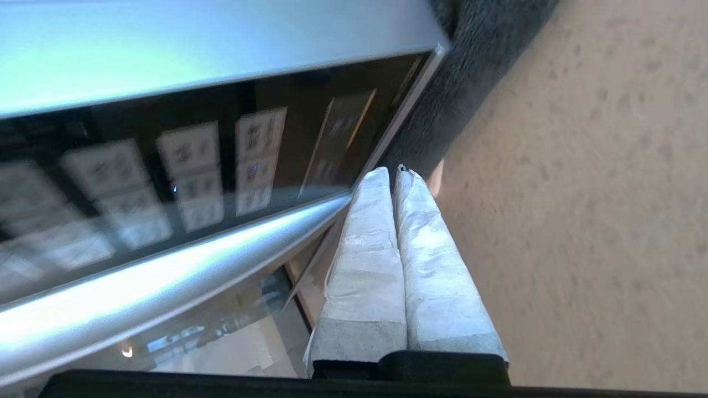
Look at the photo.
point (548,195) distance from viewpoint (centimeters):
13
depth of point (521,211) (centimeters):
14
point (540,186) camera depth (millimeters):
134
